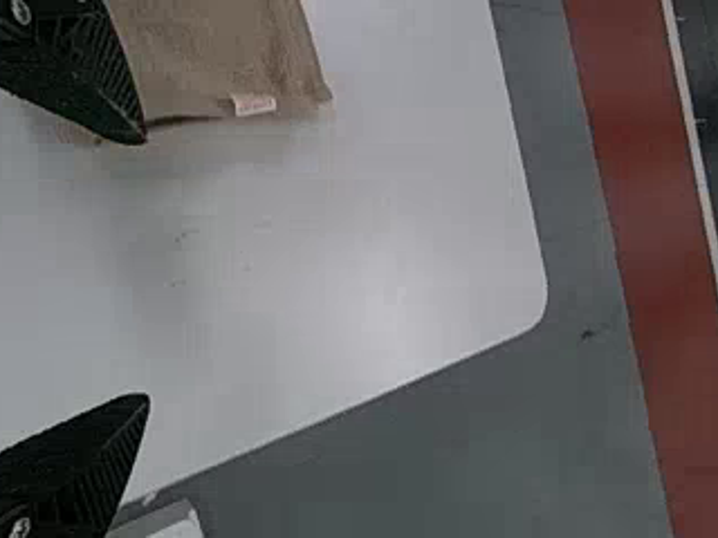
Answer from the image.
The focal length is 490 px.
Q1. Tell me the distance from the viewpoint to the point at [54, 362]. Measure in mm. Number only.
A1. 243

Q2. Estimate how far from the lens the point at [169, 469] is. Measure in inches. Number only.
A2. 11

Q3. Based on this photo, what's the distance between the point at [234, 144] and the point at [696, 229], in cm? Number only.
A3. 274

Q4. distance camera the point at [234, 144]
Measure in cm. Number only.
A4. 31

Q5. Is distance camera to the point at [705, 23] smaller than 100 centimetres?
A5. No.

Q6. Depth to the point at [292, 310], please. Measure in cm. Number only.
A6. 32

